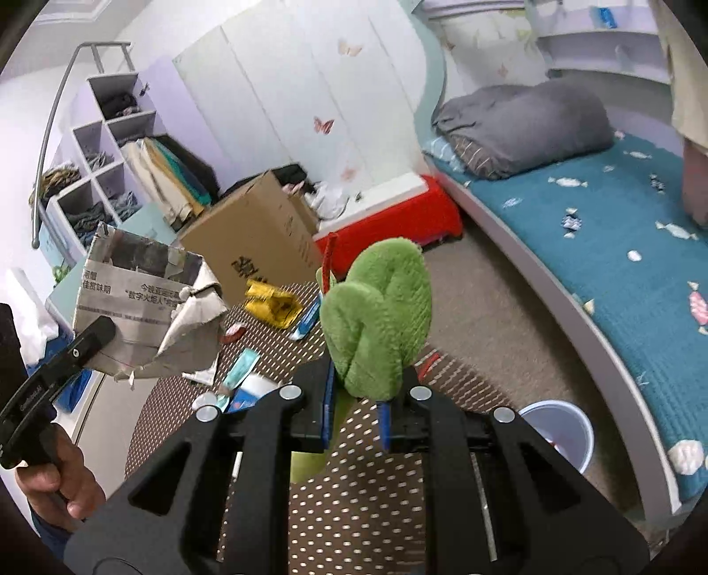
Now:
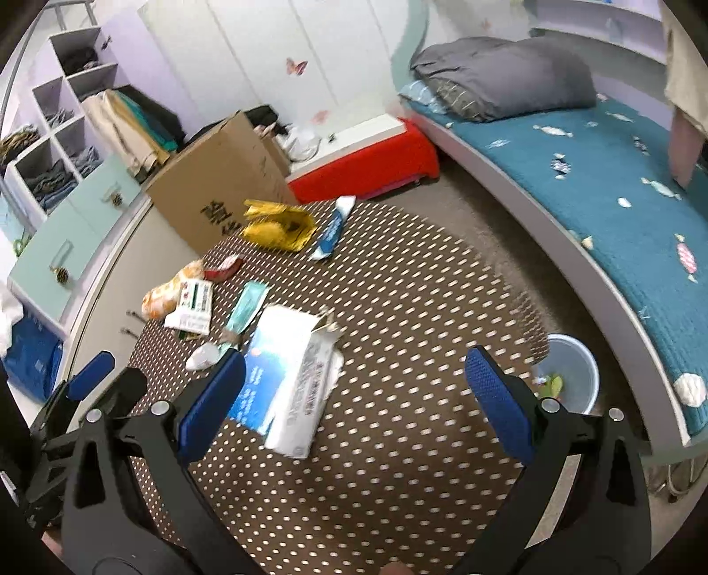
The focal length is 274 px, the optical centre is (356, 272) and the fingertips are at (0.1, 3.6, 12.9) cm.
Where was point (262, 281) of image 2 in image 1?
[256, 349]
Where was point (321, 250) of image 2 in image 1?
[298, 331]
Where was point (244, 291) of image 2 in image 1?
[241, 356]
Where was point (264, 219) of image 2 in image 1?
[260, 300]
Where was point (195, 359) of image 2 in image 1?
[197, 403]
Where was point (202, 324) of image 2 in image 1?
[208, 376]
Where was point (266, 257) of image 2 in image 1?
[263, 328]
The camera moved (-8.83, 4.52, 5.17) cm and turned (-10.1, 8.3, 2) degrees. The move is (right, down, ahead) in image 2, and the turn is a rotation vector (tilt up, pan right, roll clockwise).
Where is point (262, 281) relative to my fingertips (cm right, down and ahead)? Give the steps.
Match in image 1: (256, 349)
Lens distortion: too large to triangulate
Depth by eye: about 32.4 cm
Right of the camera: about -11.6 cm
Down from the camera: about 1.1 cm
Offset = (right, down, depth) - fingertips = (-11.6, 1.1, 32.4) - (0.1, 3.6, 12.9) = (-11.7, -2.5, 19.5) cm
Between the fingers? no
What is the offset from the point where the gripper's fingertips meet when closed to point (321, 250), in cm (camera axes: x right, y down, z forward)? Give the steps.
Match in image 1: (298, 331)
Lens distortion: small
Corrected for the turn = (298, 331) rotated by (10.1, -8.3, -2) degrees = (258, 286)
Shift in x = 258 - 321 = -63 px
Pixels from centre = 258 - 356 = -98 px
Depth = (focal length * move right - pixels from centre * move ahead) / shift = (274 * (-8.83) - (-98) * 5.17) / (-63) = (-2419.42 - (-506.66)) / (-63) = -1912.76 / (-63) = 30.4 cm
Right of the camera = (x - centre x) * depth / focal length = (321 - 356) * 30.4 / 274 = -3.9 cm
Down from the camera = (y - centre y) * depth / focal length = (250 - 272) * 30.4 / 274 = -2.4 cm
Offset = (right, down, depth) - fingertips = (-3.9, -2.4, 30.4) - (0.1, 3.6, 12.9) = (-4.0, -6.0, 17.5) cm
Between the fingers? no
